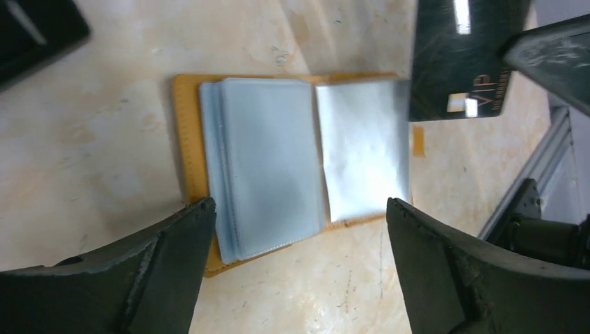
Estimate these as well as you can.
**Need to know the nearer one: pixel (571, 178) or pixel (353, 199). Reply in plain English.**
Looks like pixel (353, 199).

**What is the distance between the camera and pixel (142, 115) in centimeters? Reply in plain English.**
I'd say 14.0 centimetres.

**At what distance from the camera does pixel (156, 122) appear in centimeters? Reply in plain English.**
It's 14.3 centimetres away.

